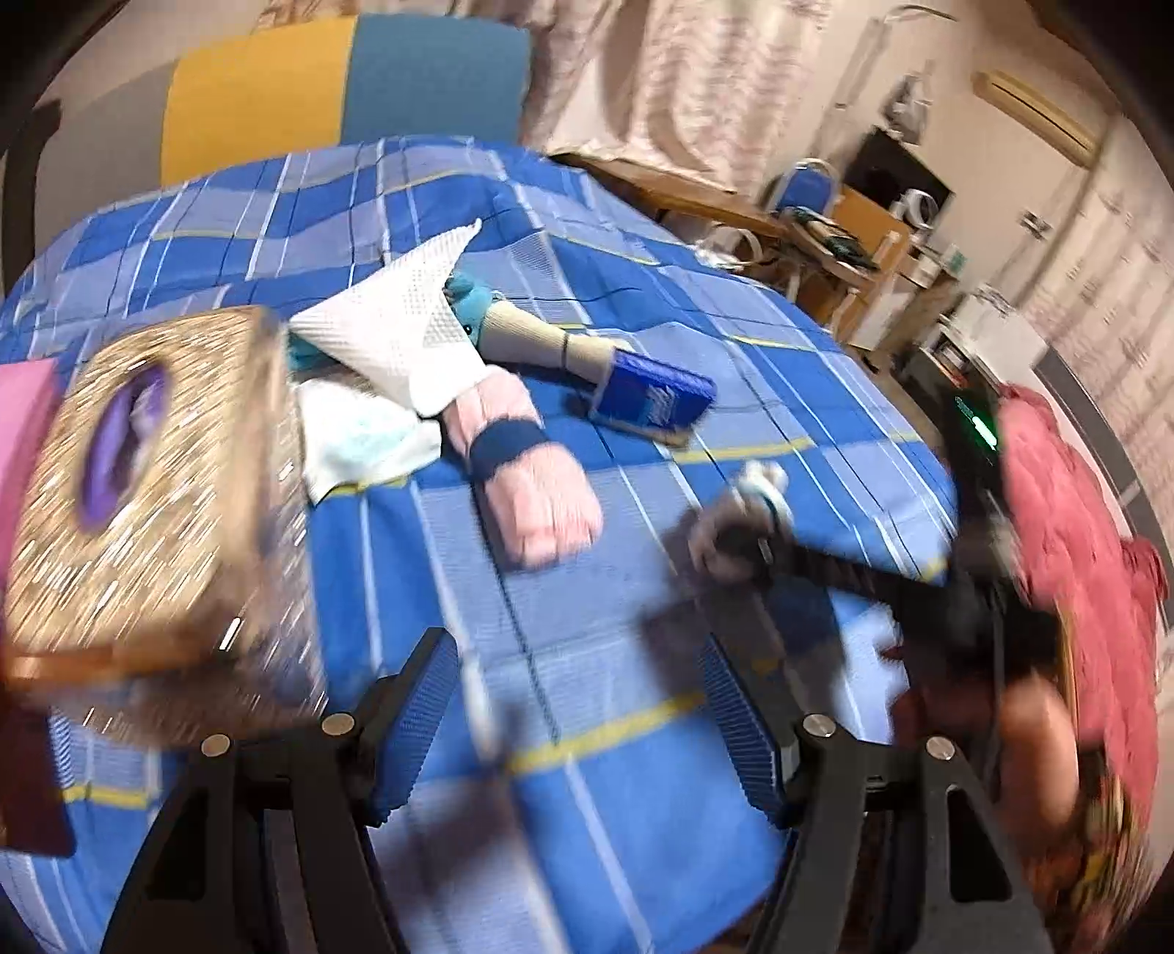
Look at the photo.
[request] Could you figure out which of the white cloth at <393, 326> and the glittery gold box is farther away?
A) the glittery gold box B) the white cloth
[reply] B
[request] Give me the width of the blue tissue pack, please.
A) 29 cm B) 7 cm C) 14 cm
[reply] B
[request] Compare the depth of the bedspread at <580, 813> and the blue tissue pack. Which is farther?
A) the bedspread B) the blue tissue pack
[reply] B
